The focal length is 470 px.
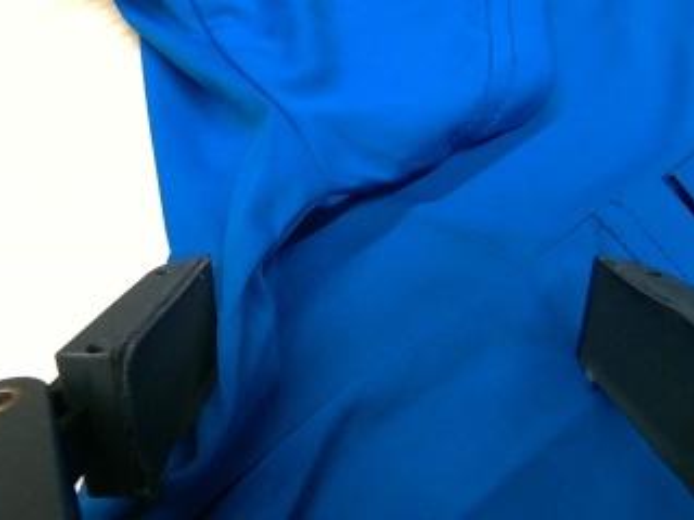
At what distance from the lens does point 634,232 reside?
13.2cm

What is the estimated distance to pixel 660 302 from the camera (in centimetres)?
7.5

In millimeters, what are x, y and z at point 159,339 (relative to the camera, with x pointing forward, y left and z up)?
(73, 29, -12)

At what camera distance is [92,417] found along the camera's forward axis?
65mm

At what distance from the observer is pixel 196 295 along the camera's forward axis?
0.281 feet

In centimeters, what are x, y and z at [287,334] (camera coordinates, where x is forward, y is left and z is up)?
(11.6, 1.4, -1.8)

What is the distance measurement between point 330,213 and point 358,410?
0.201 ft

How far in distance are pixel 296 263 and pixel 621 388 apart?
83 millimetres

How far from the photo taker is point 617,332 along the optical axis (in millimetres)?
86

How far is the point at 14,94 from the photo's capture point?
16.4 cm

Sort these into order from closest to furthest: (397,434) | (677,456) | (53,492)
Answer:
(53,492) < (677,456) < (397,434)

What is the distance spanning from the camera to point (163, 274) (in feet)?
0.283

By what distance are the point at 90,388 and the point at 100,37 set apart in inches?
6.35

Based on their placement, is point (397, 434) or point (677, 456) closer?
point (677, 456)

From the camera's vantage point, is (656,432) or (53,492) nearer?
(53,492)

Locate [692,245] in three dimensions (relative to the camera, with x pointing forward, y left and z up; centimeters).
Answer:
(13.0, -9.8, 0.4)

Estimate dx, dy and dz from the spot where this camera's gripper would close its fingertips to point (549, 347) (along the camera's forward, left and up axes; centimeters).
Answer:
(0.1, -3.8, -1.4)

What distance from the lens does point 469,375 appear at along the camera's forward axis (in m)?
0.110

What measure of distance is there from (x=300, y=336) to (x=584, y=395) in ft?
0.222

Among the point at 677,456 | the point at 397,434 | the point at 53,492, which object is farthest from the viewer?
the point at 397,434

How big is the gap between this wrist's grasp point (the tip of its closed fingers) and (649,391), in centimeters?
5.5

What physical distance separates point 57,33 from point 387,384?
178 millimetres

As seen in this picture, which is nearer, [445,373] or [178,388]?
[178,388]

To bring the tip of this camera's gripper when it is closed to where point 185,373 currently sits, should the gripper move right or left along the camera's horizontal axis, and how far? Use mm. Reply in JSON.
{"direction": "left", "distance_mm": 40}

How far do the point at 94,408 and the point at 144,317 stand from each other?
0.55 inches

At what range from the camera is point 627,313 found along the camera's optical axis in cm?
8.3
